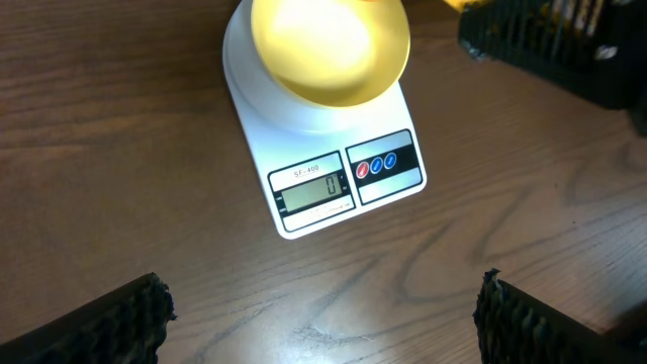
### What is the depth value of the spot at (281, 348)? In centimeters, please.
About 29.2 centimeters.

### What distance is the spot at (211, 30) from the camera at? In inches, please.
Estimated at 11.7 inches.

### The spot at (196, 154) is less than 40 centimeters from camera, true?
yep

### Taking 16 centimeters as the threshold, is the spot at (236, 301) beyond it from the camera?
yep

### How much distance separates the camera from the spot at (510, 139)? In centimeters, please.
Roughly 36.4 centimeters from the viewpoint.

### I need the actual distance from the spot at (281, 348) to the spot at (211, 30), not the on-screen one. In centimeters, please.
It comes to 29.4 centimeters.

